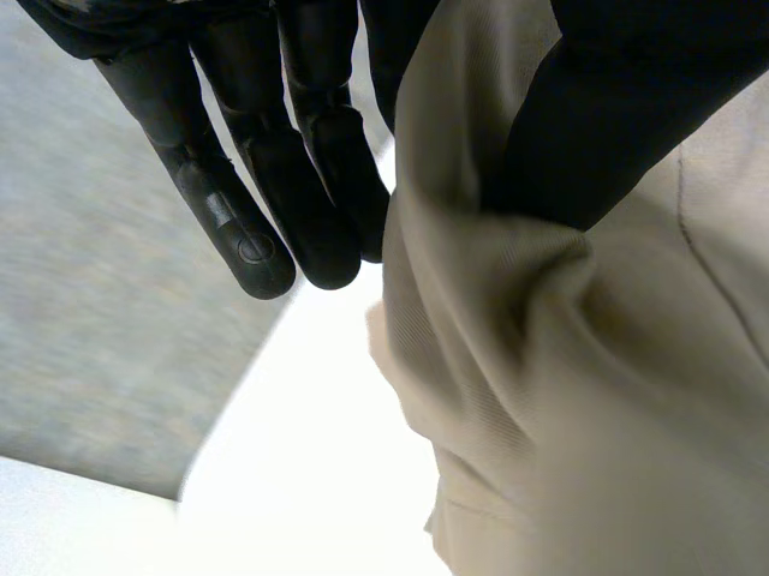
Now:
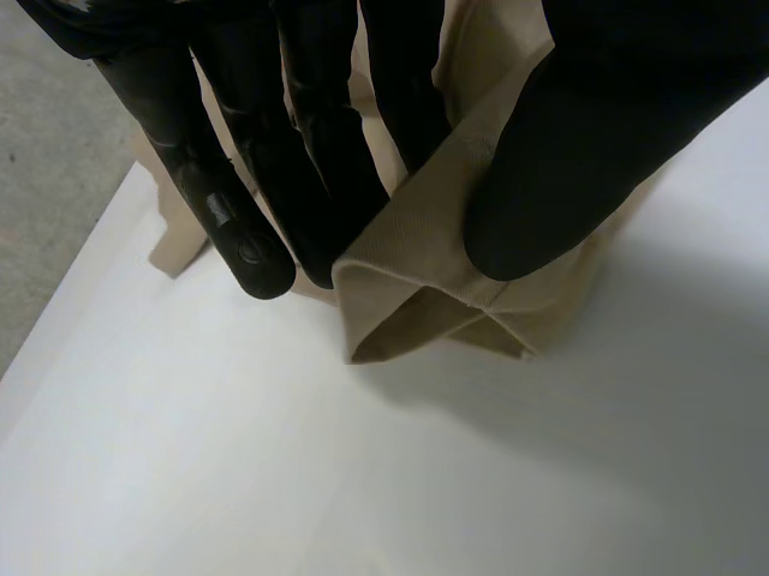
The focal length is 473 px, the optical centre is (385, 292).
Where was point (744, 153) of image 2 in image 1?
out of view
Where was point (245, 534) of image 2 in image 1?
out of view
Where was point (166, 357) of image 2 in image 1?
[411, 435]
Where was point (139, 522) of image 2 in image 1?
out of view
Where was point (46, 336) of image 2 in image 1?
[261, 391]
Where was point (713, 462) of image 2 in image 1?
out of view
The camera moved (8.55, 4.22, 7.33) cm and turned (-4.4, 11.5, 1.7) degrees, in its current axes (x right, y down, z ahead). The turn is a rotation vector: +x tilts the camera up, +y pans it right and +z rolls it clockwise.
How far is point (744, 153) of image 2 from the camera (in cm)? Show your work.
In image 1: out of view, so can't triangulate
Depth ≈ 14.2 cm
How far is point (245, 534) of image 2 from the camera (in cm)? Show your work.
In image 1: out of view, so can't triangulate
Depth ≈ 18.3 cm
